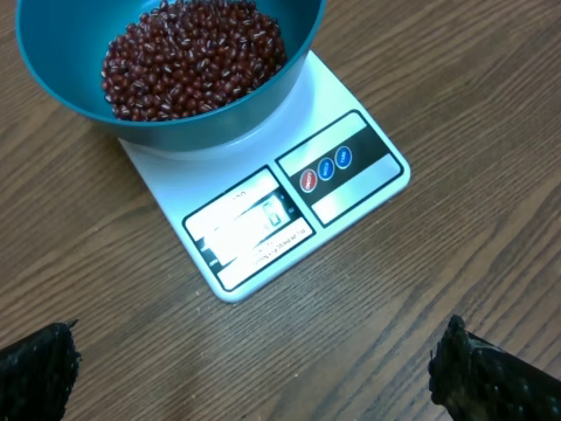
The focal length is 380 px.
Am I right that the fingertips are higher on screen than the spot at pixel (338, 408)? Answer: Yes
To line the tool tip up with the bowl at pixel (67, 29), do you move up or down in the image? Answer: Up
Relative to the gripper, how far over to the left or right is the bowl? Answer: Left by 0.121 m
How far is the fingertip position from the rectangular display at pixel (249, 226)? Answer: 0.151 m
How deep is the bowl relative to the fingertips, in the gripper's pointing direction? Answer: 0.189 m
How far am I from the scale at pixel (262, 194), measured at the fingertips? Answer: 0.160 m
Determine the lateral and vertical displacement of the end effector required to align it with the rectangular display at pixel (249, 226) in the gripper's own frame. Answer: Left by 0.008 m / down by 0.044 m
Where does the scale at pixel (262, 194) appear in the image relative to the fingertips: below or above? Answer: Above
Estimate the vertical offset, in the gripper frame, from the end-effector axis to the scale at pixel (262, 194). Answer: Down by 0.027 m
